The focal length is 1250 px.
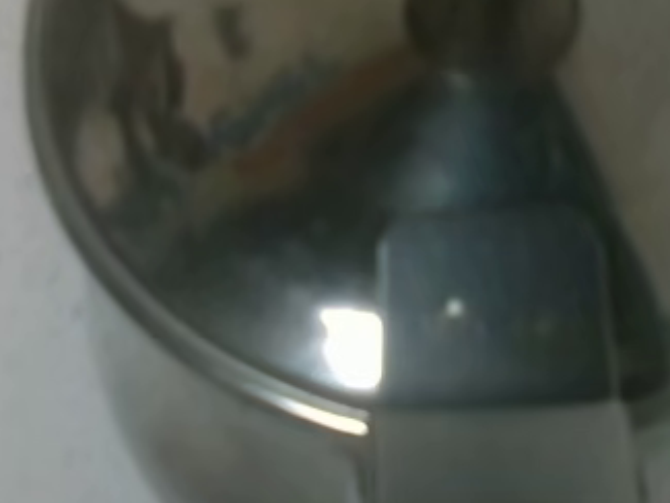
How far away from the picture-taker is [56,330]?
0.856ft

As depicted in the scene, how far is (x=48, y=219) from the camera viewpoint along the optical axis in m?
0.262

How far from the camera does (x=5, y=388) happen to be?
25.8cm

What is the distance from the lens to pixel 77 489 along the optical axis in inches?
10.23

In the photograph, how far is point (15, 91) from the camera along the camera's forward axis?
26.2cm

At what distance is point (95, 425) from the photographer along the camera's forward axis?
261 millimetres

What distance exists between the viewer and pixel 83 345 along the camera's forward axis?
0.261 meters
